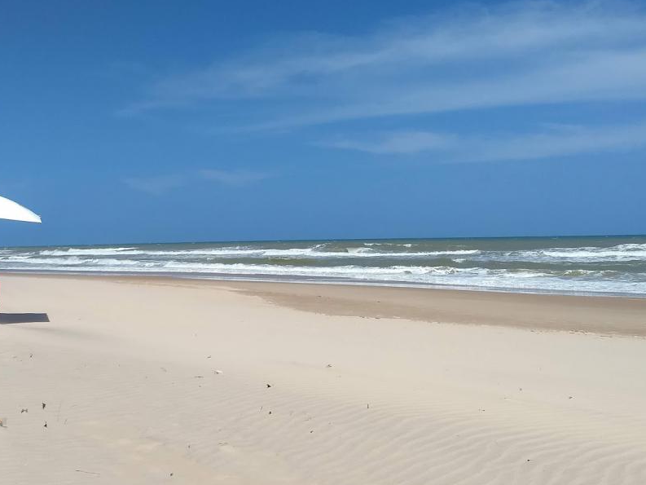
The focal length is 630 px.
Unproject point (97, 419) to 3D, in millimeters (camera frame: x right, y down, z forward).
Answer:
(-1797, 1412, 4796)

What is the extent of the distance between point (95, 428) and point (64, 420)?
0.97 feet

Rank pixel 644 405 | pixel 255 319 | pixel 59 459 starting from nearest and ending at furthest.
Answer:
pixel 59 459 → pixel 644 405 → pixel 255 319

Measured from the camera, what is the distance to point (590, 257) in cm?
3565

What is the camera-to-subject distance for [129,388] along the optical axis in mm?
5701

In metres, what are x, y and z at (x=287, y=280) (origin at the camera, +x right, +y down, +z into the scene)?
(-1.37, 1.47, 23.97)

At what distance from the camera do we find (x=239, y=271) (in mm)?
30101

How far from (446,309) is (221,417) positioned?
10.3 metres

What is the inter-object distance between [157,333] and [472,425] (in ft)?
18.7

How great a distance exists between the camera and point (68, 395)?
528 cm

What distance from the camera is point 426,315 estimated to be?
13.7 m

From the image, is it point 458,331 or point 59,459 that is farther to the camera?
point 458,331

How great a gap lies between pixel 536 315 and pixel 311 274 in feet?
47.3

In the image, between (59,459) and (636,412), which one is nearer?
(59,459)

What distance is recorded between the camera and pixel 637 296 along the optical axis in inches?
722

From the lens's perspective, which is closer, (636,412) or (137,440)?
(137,440)

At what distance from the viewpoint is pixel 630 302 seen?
16.8 m

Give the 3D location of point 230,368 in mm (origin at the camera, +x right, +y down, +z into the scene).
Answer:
(-1053, 1430, 6993)

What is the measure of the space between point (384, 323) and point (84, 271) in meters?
22.2

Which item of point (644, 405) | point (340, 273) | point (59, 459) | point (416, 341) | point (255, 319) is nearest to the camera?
point (59, 459)

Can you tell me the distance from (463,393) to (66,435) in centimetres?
397

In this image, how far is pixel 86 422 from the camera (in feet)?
15.4

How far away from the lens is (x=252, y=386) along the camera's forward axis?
243 inches
